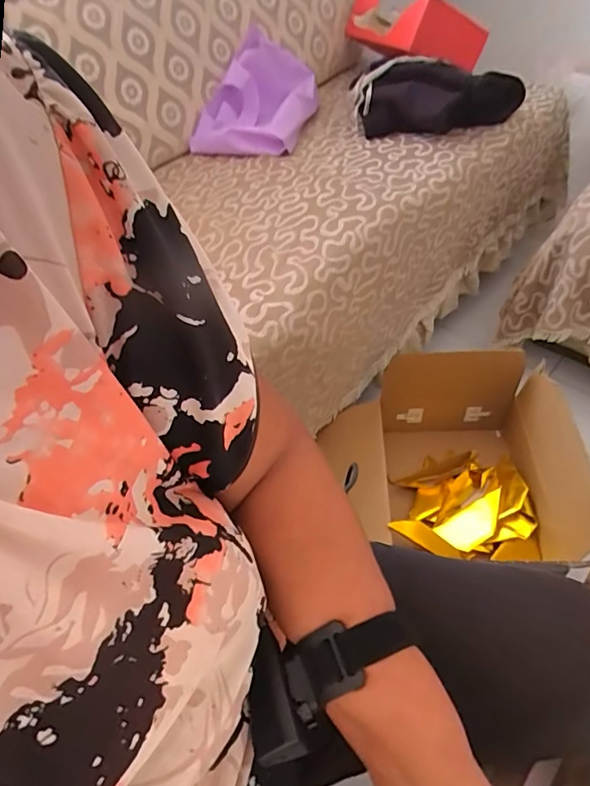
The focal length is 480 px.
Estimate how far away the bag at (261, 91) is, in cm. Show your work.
Edge pixels: (262, 33), (192, 153)
Real size: about 29.4 cm
Apparent size = sqrt((262 - 192)^2 + (153 - 33)^2) = 139 px
Depth = focal length * real size / apparent size = 480 * 29.4 / 139 = 101.5 cm
